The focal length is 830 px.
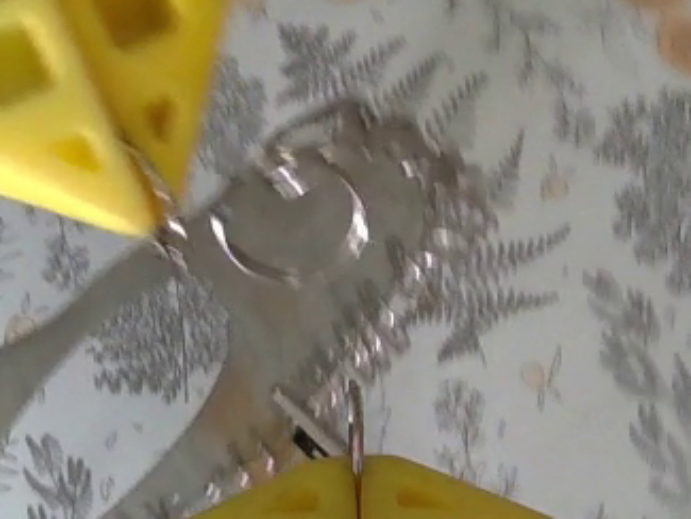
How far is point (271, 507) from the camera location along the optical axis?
80 millimetres

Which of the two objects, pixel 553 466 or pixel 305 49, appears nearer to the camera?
pixel 553 466

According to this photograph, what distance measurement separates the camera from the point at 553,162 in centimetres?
31.9

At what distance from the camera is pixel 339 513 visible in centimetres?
7.8

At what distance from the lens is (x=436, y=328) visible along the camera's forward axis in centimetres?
29.7

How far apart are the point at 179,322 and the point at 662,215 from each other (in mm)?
182

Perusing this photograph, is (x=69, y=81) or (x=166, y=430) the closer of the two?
(x=69, y=81)

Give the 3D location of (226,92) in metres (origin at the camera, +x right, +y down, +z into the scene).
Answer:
(-0.049, -0.068, 0.335)

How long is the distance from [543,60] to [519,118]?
0.03 m

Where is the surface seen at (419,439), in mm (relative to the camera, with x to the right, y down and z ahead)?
(25, 59, 284)

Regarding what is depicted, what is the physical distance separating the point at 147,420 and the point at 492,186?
0.15m

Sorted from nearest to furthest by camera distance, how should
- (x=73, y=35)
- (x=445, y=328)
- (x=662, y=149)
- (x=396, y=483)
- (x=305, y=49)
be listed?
(x=396, y=483)
(x=73, y=35)
(x=445, y=328)
(x=662, y=149)
(x=305, y=49)

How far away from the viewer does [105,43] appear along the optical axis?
10.8cm

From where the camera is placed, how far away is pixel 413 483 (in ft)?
0.28

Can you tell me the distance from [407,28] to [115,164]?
0.25 m

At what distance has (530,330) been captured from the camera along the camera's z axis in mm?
296

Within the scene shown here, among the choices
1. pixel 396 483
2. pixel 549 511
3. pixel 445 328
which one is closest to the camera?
pixel 396 483

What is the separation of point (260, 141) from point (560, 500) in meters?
0.17

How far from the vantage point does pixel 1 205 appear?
0.32m

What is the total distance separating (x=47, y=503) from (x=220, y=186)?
124mm

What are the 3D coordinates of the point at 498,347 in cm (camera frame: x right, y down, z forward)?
(5.3, 3.0, 29.4)

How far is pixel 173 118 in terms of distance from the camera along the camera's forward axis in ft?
0.38

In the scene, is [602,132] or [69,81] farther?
[602,132]
